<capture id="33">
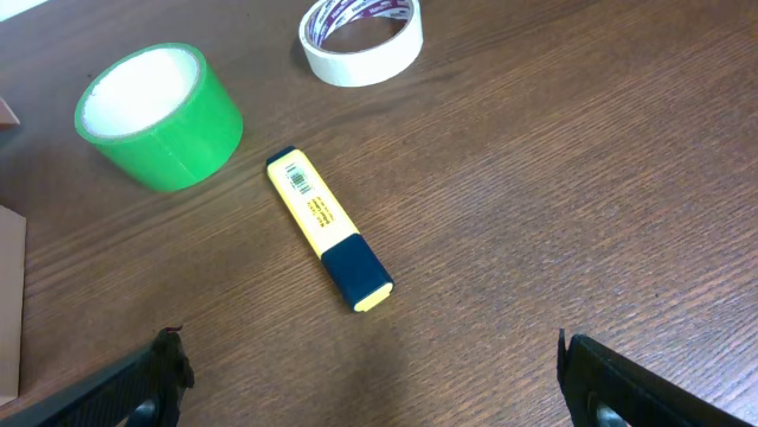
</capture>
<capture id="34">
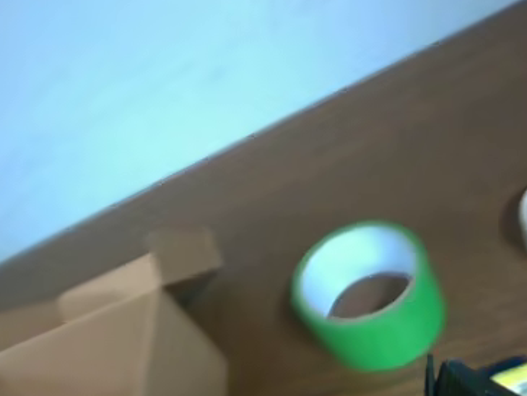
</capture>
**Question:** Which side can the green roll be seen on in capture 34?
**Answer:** Right

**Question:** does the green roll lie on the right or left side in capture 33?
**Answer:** Left

